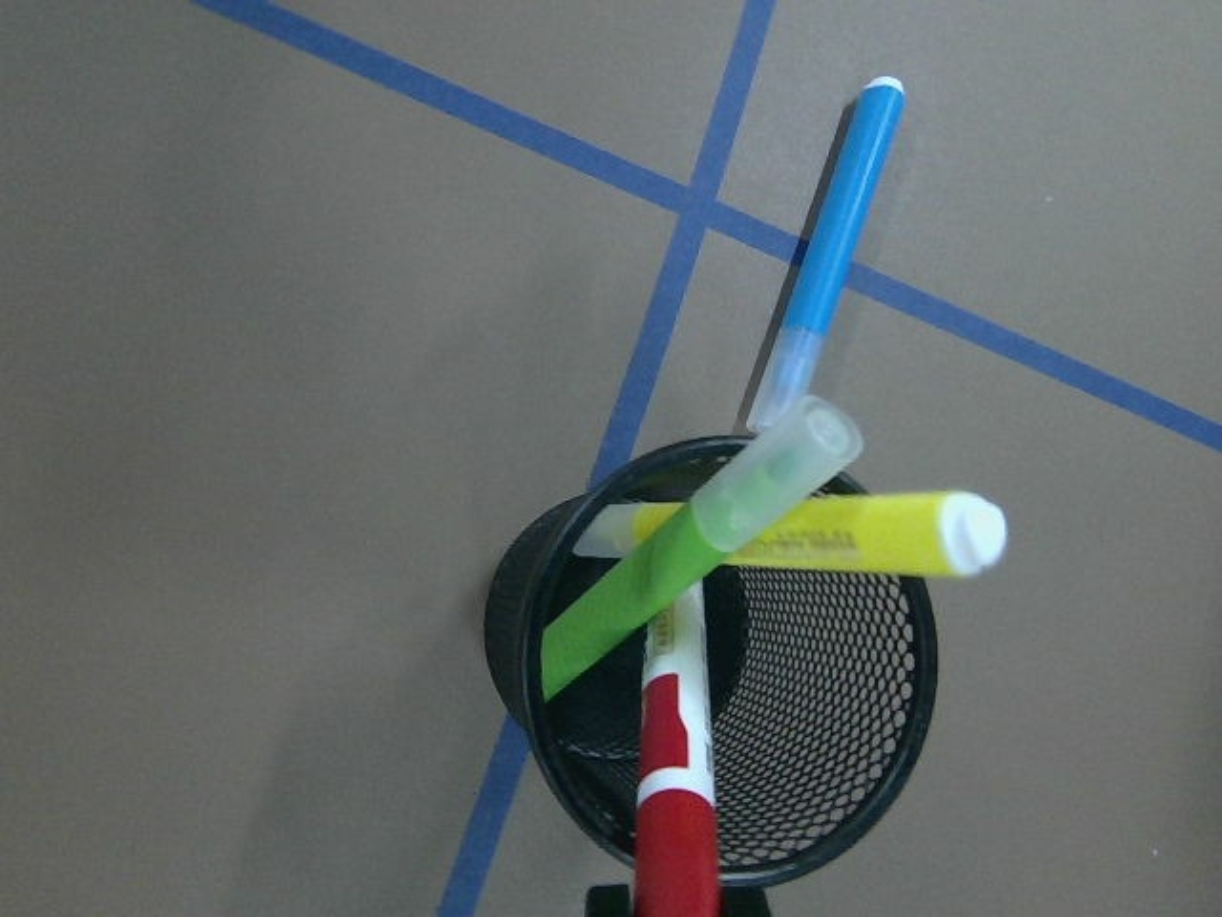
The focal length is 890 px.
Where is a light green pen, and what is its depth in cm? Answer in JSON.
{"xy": [808, 447], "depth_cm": 14.2}
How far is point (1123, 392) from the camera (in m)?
0.327
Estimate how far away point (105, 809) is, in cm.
23.6
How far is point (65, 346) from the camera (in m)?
0.246
